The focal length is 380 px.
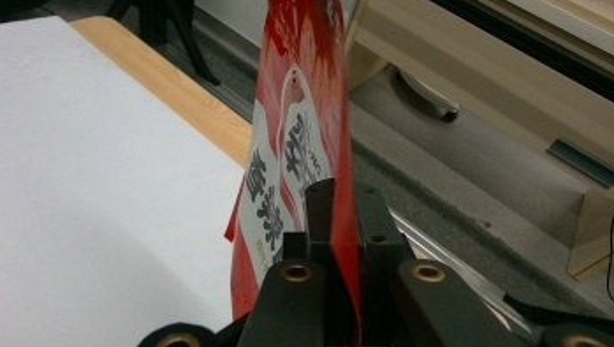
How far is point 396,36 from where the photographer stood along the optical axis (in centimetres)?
136.4

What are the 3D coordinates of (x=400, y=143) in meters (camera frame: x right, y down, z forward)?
(0.396, -0.126, 1.633)

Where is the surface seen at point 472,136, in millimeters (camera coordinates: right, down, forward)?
(782, -174, 1813)

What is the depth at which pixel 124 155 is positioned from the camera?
1.480 ft

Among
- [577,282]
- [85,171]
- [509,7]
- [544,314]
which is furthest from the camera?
[577,282]

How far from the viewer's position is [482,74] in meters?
1.250

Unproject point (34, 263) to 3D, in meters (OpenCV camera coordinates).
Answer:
(-0.248, 0.082, 0.342)

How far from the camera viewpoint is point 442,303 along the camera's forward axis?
0.200 feet

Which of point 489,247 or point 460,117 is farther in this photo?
point 460,117

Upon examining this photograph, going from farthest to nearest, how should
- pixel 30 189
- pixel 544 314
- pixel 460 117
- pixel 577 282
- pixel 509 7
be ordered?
pixel 460 117, pixel 577 282, pixel 544 314, pixel 509 7, pixel 30 189

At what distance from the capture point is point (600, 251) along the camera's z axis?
128.7cm

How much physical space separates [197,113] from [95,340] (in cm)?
33.8

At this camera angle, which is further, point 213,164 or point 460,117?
point 460,117

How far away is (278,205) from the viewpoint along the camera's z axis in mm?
162

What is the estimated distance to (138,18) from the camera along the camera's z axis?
1.674 m

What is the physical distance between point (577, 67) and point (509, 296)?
737 millimetres

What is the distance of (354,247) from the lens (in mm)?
78

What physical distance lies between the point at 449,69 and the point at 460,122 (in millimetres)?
621

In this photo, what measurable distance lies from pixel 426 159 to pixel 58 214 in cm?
144.4

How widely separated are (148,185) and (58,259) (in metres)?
0.117

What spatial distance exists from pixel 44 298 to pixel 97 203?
4.25 inches

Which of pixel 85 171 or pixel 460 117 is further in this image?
pixel 460 117

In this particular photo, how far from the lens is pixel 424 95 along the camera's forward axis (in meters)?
1.813
